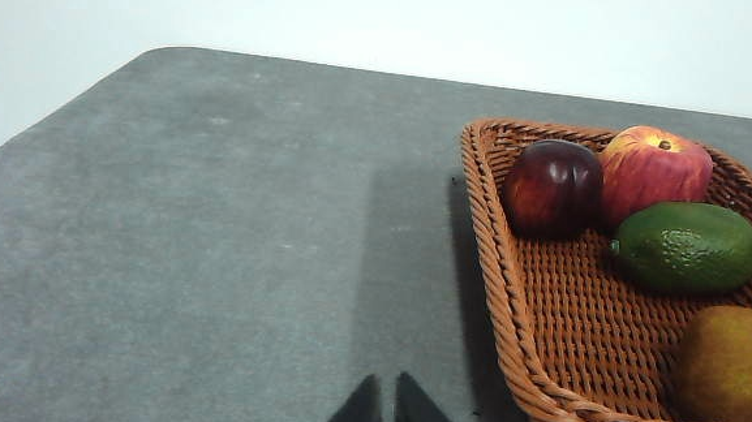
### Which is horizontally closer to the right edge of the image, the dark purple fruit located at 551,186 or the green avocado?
the green avocado

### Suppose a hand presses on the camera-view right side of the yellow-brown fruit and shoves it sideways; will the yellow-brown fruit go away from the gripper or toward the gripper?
toward the gripper

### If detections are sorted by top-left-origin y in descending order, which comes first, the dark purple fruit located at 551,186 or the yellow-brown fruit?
the yellow-brown fruit

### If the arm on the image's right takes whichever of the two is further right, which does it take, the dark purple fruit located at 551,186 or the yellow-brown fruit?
the yellow-brown fruit

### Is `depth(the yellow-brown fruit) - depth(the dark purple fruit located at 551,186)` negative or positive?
negative

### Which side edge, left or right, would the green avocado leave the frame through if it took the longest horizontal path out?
left

